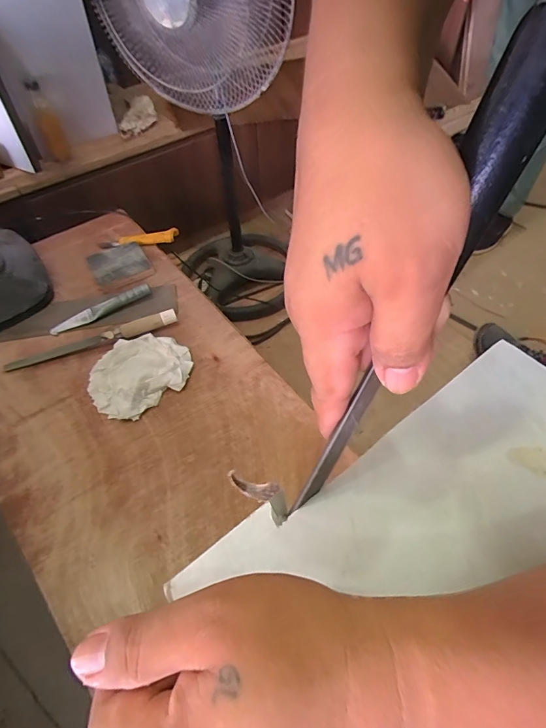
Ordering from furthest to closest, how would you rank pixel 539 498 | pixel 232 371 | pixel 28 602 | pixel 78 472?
pixel 232 371 → pixel 78 472 → pixel 28 602 → pixel 539 498

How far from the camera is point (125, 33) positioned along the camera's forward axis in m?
0.803

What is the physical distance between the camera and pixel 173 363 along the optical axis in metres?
0.717

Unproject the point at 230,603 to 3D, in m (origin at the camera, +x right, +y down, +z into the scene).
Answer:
(-0.016, 0.090, 0.153)

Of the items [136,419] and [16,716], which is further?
[136,419]

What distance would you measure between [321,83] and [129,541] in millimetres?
569

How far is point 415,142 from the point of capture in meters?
0.136

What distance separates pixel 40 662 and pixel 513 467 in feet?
1.786

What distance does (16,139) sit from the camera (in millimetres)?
1006

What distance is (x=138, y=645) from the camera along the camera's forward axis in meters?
0.152

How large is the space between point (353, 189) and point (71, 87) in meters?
1.253

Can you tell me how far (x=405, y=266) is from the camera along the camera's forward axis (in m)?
0.138

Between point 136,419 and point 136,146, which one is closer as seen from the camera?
point 136,419

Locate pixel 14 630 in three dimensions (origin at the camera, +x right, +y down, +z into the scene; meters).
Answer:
(-0.312, 0.321, 0.491)

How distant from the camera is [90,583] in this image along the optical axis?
20.53 inches

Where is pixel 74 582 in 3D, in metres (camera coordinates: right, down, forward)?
(-0.257, 0.282, 0.525)

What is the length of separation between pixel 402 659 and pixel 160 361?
0.634 metres

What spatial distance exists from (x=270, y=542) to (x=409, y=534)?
80 millimetres

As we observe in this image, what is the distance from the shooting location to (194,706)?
0.452 ft

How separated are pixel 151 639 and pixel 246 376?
577 millimetres

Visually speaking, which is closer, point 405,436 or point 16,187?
point 405,436

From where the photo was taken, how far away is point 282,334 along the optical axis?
1214 millimetres

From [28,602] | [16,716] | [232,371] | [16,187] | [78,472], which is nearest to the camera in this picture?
[16,716]
